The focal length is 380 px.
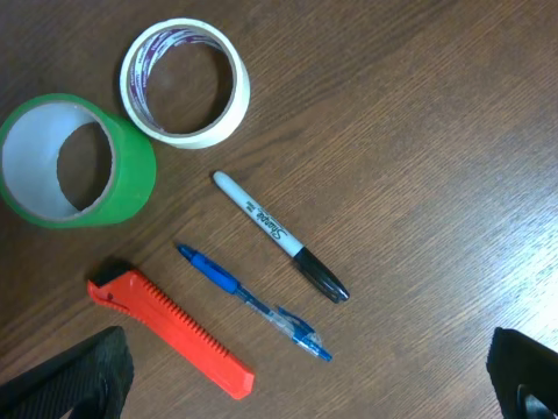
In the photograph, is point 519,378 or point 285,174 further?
point 285,174

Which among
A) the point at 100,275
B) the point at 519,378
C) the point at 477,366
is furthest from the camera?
the point at 100,275

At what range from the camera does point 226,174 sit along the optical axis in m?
0.291

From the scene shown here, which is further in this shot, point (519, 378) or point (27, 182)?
point (27, 182)

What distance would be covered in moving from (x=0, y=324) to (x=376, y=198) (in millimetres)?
318

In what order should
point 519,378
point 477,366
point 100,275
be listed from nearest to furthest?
point 519,378, point 477,366, point 100,275

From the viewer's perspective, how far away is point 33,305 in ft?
1.053

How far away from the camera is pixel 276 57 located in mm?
291

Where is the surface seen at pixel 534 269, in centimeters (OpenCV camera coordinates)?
(19.0, 4.5, 26.3)

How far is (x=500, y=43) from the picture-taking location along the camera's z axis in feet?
0.874

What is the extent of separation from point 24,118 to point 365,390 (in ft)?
1.015

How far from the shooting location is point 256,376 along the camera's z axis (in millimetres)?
294

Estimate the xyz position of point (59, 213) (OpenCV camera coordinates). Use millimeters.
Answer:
(-157, 3, 286)

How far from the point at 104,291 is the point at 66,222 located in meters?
0.065

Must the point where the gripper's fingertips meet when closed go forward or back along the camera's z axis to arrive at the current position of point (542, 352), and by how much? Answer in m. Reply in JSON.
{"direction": "back", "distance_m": 0.022}

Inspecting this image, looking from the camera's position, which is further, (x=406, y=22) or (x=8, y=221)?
(x=8, y=221)

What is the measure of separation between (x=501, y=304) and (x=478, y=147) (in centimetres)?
11.9

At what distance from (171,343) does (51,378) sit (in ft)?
0.778

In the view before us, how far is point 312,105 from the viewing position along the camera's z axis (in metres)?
0.287

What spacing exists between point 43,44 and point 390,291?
0.337 meters

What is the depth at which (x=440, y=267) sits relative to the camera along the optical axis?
0.898 ft

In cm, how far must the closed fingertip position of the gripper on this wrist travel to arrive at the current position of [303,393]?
22.2

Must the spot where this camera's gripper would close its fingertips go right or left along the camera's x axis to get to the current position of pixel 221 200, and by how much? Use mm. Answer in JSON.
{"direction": "left", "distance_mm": 52}

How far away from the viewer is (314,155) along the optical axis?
28.7 cm

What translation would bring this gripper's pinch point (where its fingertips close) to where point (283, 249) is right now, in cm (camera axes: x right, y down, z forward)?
(-0.5, -0.4, 19.6)

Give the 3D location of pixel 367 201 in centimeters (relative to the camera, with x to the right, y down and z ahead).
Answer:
(6.8, -0.6, 28.1)

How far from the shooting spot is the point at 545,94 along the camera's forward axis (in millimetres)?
262
